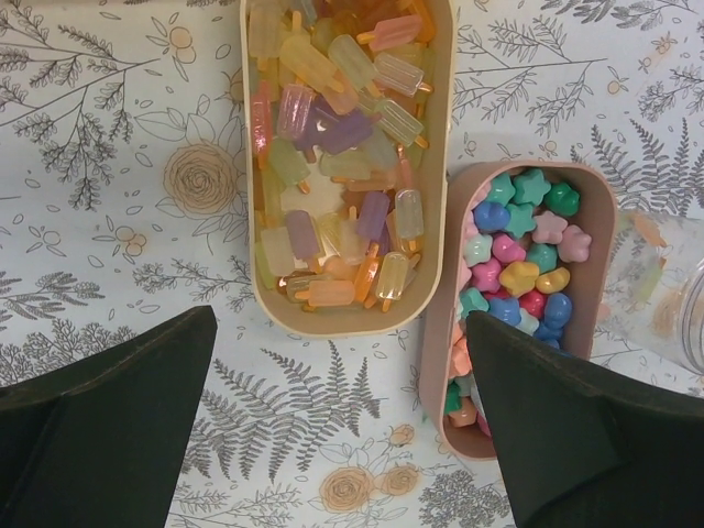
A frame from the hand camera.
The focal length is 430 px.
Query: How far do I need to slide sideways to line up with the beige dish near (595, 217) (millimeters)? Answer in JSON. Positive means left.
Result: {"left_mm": -155}
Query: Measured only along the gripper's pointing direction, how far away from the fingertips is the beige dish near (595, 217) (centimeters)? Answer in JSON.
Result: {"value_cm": 11.0}
